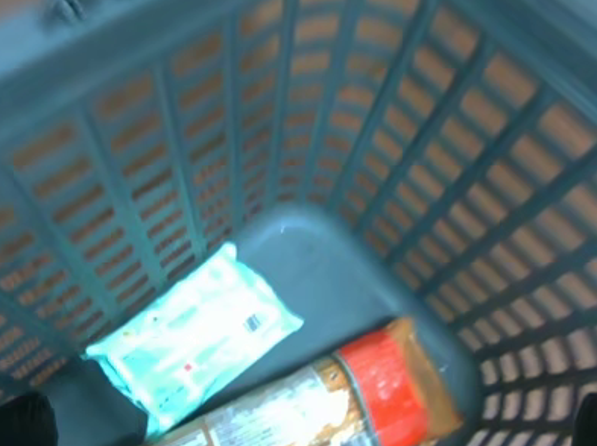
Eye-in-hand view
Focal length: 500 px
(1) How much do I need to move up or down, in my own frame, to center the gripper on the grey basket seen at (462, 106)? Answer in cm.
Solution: Up: 2.5 cm.
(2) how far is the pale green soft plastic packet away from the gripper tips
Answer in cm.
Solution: ~26.4 cm.
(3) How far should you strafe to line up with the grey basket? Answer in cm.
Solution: Right: 7.9 cm.
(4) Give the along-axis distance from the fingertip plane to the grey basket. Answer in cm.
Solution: ~18.6 cm.
